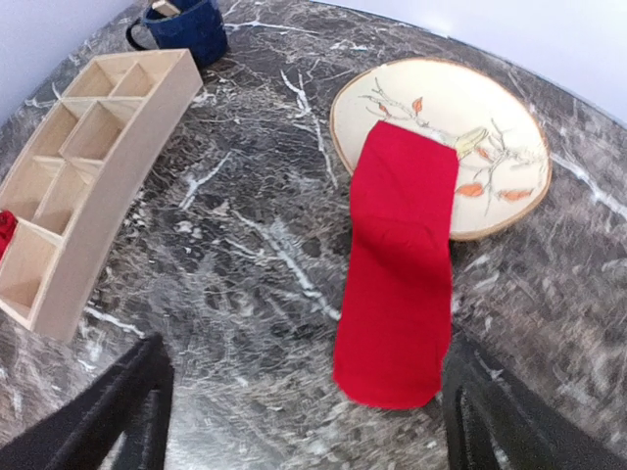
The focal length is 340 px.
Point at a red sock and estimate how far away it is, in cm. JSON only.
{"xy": [393, 340], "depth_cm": 21.6}
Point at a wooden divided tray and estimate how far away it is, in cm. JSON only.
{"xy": [71, 186], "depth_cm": 28.6}
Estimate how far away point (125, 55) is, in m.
0.327
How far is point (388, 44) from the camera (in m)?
0.353
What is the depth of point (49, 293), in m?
0.210
